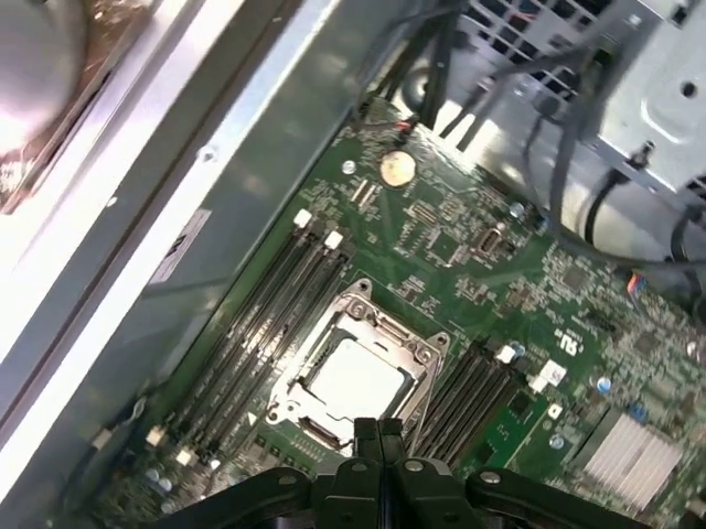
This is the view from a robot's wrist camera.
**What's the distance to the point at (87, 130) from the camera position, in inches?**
The point at (87, 130) has a depth from the camera of 10.9 inches.

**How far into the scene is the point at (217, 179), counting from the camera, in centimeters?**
The point at (217, 179) has a depth from the camera of 10.7 centimeters.

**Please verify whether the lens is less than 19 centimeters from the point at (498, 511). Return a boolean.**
true

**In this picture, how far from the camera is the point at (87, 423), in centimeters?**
Seen from the camera, the point at (87, 423) lies at a depth of 18.3 centimeters.

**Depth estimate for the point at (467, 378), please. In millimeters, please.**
From the lens, the point at (467, 378) is about 256 millimeters away.

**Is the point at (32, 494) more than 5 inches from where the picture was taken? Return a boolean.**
true

